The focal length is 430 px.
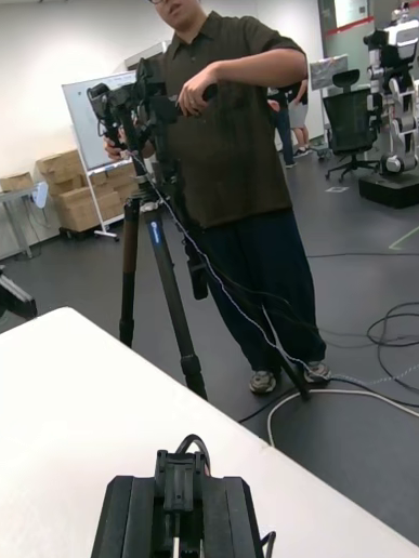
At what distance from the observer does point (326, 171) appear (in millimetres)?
5689

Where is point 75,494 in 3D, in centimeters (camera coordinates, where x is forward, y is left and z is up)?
(60.5, 19.6, -31.7)

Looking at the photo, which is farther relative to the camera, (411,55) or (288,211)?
(411,55)

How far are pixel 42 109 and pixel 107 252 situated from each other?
181.6 cm

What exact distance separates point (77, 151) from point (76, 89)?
2.140 ft

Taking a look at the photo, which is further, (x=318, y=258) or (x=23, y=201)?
(x=23, y=201)

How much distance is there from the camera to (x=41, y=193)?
451.5 centimetres

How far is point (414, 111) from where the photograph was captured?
3902 mm

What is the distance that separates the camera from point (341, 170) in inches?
212.77

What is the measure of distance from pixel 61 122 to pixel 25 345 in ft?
14.045

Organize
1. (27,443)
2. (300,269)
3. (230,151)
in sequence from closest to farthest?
(27,443), (230,151), (300,269)

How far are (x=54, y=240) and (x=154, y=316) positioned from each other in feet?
8.745

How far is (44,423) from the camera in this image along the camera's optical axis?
77.4 cm

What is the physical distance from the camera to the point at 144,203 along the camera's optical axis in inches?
44.62

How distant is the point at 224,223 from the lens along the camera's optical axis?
4.725ft

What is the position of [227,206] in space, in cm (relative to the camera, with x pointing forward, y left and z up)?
(138.6, -5.8, 23.6)

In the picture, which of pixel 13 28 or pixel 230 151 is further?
pixel 13 28

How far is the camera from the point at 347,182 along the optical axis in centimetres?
501.8

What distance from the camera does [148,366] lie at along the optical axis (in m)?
0.895

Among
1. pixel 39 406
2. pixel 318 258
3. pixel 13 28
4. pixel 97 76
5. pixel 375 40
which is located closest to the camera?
pixel 39 406

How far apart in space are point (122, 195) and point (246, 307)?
3607mm

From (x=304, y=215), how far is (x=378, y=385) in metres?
2.616

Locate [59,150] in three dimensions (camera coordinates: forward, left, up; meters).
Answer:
(4.737, 1.708, 1.458)
